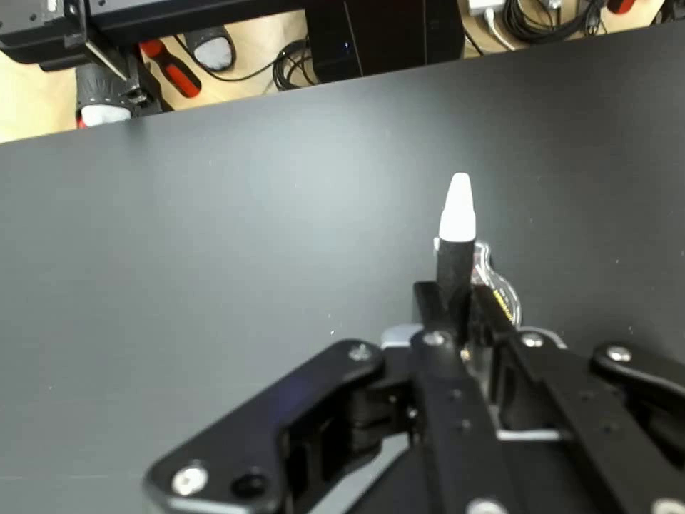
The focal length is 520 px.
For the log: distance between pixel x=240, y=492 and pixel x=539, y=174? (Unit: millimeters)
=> Roughly 378 mm in a straight line.
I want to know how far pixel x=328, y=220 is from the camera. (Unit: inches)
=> About 16.8 in.
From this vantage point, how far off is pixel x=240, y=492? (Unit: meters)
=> It's about 0.086 m away.
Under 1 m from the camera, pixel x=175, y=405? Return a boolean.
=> true
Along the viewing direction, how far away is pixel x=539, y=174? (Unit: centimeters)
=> Estimated at 40.6 cm.
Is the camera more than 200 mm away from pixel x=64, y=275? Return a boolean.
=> true
